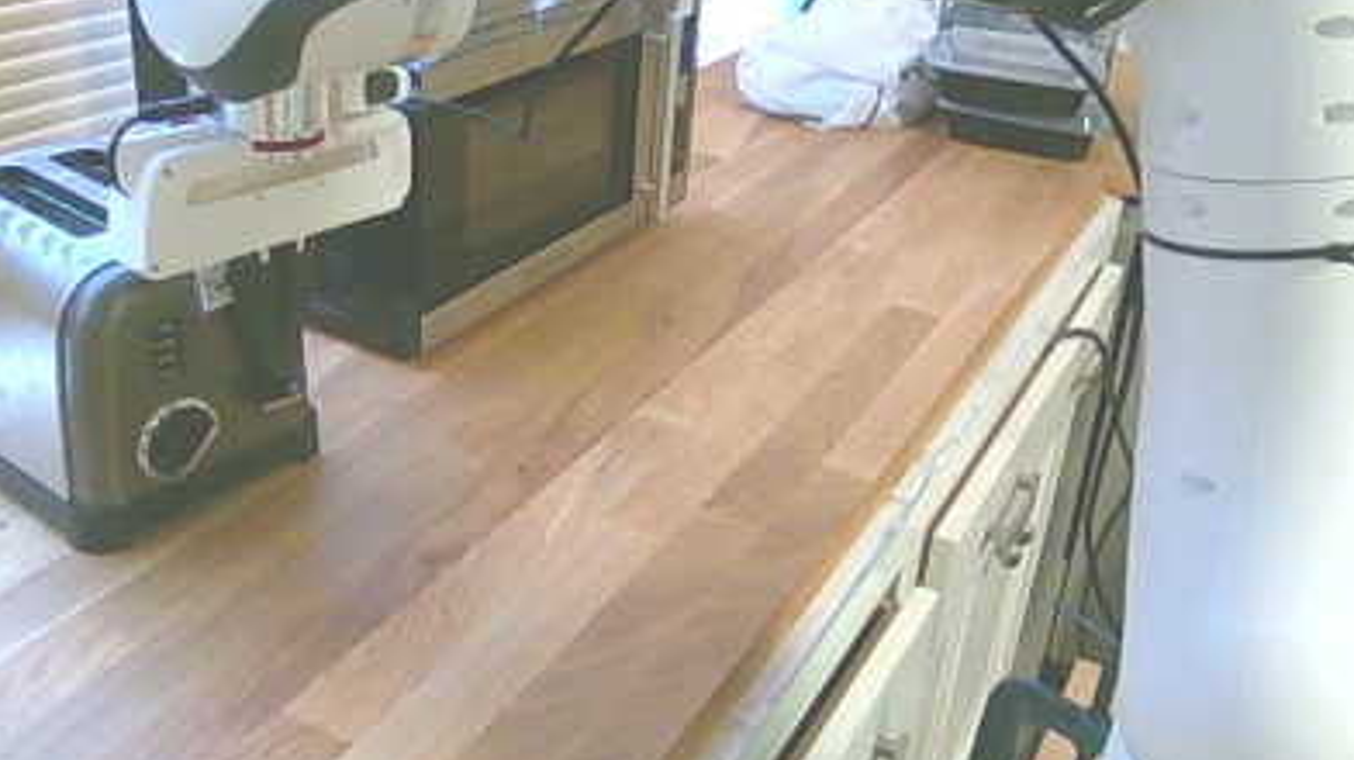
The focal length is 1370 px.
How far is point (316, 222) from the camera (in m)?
0.859
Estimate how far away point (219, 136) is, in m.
0.786
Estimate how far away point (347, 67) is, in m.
0.700
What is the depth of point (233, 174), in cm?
79.9
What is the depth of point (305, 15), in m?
0.625
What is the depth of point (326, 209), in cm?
86.3
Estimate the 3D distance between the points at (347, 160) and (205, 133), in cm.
9.9
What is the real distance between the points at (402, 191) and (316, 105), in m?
0.123
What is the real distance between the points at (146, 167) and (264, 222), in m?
0.086
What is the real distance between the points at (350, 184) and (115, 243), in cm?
14.9
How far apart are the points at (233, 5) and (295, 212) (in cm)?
23.1
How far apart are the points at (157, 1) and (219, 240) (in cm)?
19.2
